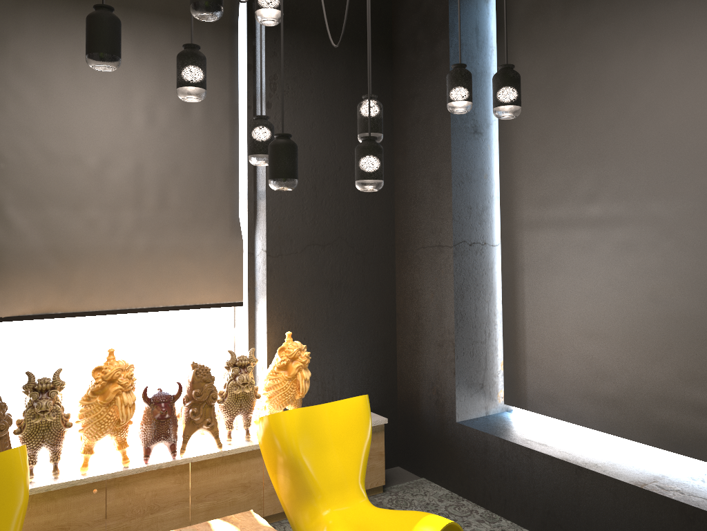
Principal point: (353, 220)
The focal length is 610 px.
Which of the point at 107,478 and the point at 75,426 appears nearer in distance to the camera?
the point at 107,478

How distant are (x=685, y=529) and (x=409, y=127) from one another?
10.0 feet

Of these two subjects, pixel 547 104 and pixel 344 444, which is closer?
pixel 344 444

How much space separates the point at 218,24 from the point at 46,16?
3.65 ft

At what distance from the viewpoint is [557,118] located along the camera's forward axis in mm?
4039

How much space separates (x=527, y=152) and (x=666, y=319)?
4.70 ft

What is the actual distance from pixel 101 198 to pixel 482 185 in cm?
260

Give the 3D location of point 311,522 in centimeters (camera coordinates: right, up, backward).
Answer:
(-21, -149, -303)

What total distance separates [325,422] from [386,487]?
4.54 ft

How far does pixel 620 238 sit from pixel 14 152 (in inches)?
143

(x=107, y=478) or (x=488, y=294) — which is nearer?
(x=107, y=478)

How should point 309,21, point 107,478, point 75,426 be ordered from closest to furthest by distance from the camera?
1. point 107,478
2. point 75,426
3. point 309,21

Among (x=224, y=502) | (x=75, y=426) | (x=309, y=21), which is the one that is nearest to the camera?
(x=224, y=502)

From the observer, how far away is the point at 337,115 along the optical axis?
181 inches

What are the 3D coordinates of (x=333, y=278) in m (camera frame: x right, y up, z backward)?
(-0.15, -0.43, -4.52)

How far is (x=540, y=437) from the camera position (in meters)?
3.86

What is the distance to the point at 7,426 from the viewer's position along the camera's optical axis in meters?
3.01

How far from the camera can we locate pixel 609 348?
12.1 ft

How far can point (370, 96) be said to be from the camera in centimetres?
291

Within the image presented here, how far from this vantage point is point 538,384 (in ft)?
13.6

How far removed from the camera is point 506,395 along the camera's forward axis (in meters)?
4.39

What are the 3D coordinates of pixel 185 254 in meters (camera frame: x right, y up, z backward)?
(-1.14, -0.22, -4.16)

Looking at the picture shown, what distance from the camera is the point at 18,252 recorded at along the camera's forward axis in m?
3.61
